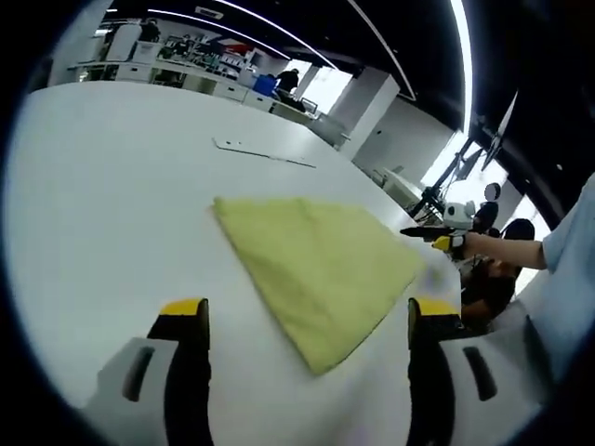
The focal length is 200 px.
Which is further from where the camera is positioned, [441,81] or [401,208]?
[441,81]

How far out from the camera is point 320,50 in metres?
4.03

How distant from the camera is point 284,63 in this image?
18.501 ft

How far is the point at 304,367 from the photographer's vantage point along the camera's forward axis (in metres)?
0.12

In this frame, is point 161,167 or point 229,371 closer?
point 229,371

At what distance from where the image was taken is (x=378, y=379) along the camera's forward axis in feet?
0.44

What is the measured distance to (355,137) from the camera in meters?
4.13

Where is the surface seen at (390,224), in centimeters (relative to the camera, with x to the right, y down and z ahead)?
(23.8, 1.7, 51.9)

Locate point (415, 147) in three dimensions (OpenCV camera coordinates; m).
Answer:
(2.693, -1.766, 4.115)

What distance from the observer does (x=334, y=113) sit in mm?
4199

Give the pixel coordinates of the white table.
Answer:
(112,186)

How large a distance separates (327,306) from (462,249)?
43.0 centimetres

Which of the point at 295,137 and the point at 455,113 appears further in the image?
the point at 455,113

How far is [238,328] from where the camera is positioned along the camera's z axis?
124mm

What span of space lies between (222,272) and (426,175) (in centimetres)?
498.9

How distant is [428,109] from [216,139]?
5380mm

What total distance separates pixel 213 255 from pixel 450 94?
4571 millimetres

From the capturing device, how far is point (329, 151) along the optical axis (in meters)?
0.87
